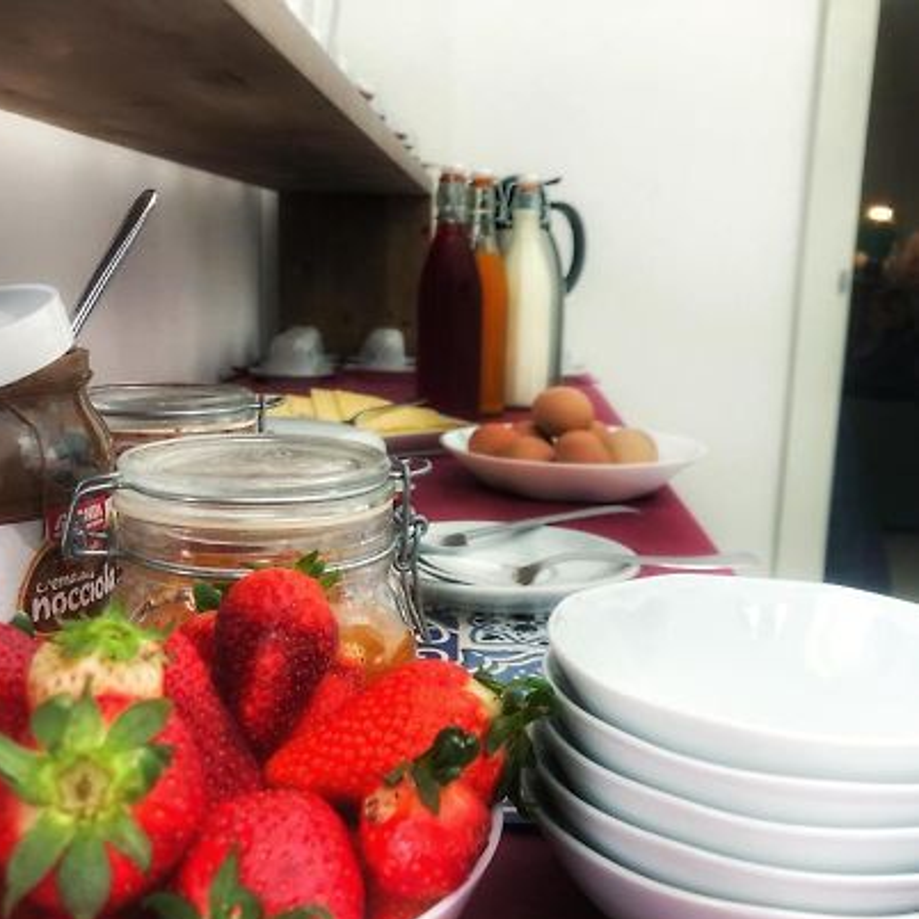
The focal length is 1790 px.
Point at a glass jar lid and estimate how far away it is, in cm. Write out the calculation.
Position in the image: (254, 469)
Opposite edges: (120, 469), (389, 469)
Size in pixels = 389 - 120 = 269 px
Real size ≈ 11.1 cm
Distance = focal length · real size / size in pixels = 1790 · 11.1 / 269 = 73.9 cm
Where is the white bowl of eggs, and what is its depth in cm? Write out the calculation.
Position in the image: (570, 453)
Opposite edges: (442, 442), (700, 458)
Size in pixels = √((700 - 442)² + (458 - 442)²) = 258 px
Real size ≈ 19.6 cm
Distance = focal length · real size / size in pixels = 1790 · 19.6 / 258 = 136.0 cm
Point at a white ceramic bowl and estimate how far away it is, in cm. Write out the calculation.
Position in the image: (577, 474)
Opposite edges: (444, 446), (700, 458)
Size in pixels = √((700 - 444)² + (458 - 446)²) = 256 px
Real size ≈ 18.9 cm
Distance = focal length · real size / size in pixels = 1790 · 18.9 / 256 = 132.2 cm
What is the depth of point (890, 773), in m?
0.619
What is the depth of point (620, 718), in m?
0.640
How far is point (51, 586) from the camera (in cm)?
73.9
